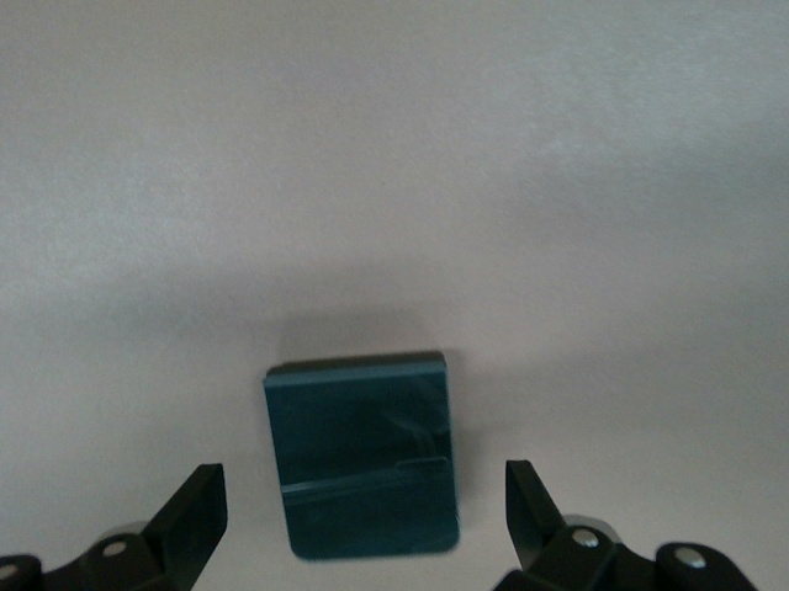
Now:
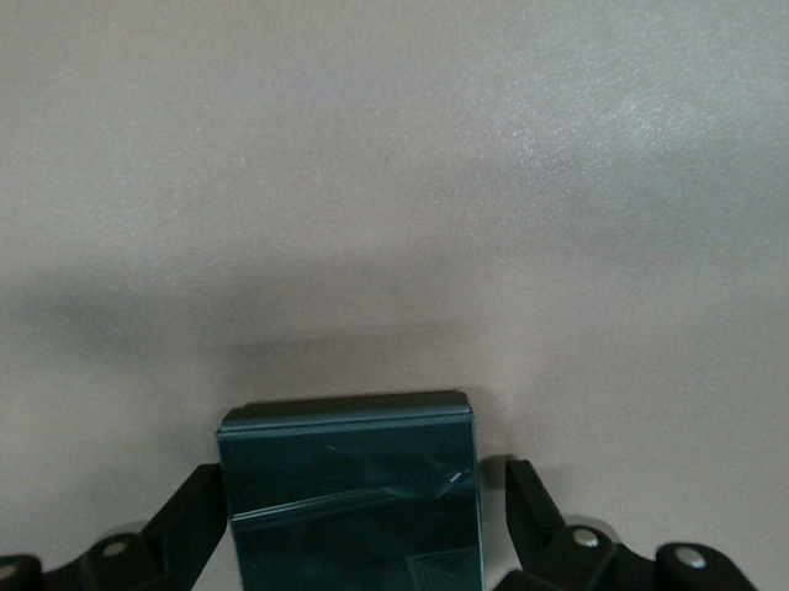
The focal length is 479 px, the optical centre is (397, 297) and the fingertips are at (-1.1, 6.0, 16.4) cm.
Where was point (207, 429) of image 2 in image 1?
[253, 383]
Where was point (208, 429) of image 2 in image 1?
[254, 383]
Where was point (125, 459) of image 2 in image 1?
[184, 411]
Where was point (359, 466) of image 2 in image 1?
[366, 408]
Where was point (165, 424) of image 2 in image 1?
[220, 380]
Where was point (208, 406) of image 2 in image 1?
[254, 365]
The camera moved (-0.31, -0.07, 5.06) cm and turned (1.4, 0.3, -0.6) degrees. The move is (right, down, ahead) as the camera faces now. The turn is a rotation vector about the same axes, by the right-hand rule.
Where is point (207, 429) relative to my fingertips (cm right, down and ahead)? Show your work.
In image 1: (253, 383)
Lens distortion: small
With the camera's turn undone = (253, 383) rotated by (-1.4, -0.3, 0.6) degrees = (249, 394)
Parallax in x = 249 − 207 = 42 px
Pixels from centre = 249 − 397 = -148 px
Depth = (focal length × move right − pixels from centre × move ahead) ÷ parallax = (479 × (-0.31) − (-148) × 5.06) ÷ 42 = (-148.49 − (-748.88)) ÷ 42 = 600.39 ÷ 42 = 14.3 cm
Right of the camera = (x − centre x) × depth ÷ focal length = (207 − 397) × 14.3 ÷ 479 = -5.7 cm
Down from the camera = (y − centre y) × depth ÷ focal length = (429 − 297) × 14.3 ÷ 479 = 3.9 cm
Offset = (right, down, depth) − fingertips = (-5.7, 3.9, 14.3) − (-1.1, 6.0, 16.4) = (-4.6, -2.1, -2.1) cm
Is that point where the fingertips would close? no
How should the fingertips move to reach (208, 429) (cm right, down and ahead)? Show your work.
In image 1: (254, 383)
Lens distortion: small
With the camera's turn undone = (254, 383) rotated by (-1.4, -0.3, 0.6) degrees = (250, 394)
Parallax in x = 250 − 208 = 42 px
Pixels from centre = 250 − 397 = -147 px
Depth = (focal length × move right − pixels from centre × move ahead) ÷ parallax = (479 × (-0.31) − (-147) × 5.06) ÷ 42 = (-148.49 − (-743.82)) ÷ 42 = 595.33 ÷ 42 = 14.2 cm
Right of the camera = (x − centre x) × depth ÷ focal length = (208 − 397) × 14.2 ÷ 479 = -5.6 cm
Down from the camera = (y − centre y) × depth ÷ focal length = (429 − 297) × 14.2 ÷ 479 = 3.9 cm
Offset = (right, down, depth) − fingertips = (-5.6, 3.9, 14.2) − (-1.1, 6.0, 16.4) = (-4.5, -2.1, -2.2) cm
Is that point where the fingertips would close? no
